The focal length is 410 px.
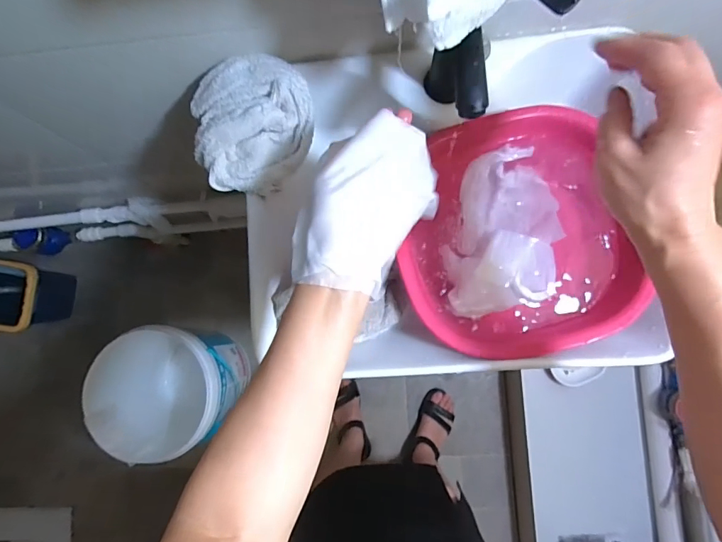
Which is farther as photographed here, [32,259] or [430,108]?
[32,259]

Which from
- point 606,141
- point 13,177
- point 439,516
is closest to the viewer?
point 606,141

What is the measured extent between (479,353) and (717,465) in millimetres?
221

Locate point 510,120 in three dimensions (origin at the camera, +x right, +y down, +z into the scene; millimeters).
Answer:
(178, -180, 493)

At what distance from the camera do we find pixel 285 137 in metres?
0.481

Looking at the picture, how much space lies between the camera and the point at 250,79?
46.4 cm

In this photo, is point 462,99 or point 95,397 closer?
point 462,99

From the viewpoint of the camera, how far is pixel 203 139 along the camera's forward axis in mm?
459

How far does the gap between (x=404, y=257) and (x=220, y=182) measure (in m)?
0.227

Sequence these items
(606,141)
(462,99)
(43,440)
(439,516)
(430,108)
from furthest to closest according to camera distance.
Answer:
(43,440) → (439,516) → (430,108) → (462,99) → (606,141)

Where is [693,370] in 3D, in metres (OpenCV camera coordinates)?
(0.214, 0.064, 0.266)

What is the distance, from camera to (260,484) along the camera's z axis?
0.938 ft

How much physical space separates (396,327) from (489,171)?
0.749 ft

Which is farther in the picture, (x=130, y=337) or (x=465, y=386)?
(x=465, y=386)

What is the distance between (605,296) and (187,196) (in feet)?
2.653

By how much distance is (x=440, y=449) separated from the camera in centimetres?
117.8

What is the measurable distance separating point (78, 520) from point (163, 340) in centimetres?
72.2

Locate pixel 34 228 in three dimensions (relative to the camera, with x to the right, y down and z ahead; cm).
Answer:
(-82.7, -10.7, 104.6)

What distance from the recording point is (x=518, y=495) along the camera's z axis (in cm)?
120.0

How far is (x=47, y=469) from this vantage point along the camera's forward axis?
130.0 centimetres

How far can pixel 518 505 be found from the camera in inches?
47.03

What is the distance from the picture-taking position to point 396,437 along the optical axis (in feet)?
4.033

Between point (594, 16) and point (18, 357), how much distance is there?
168.0 cm
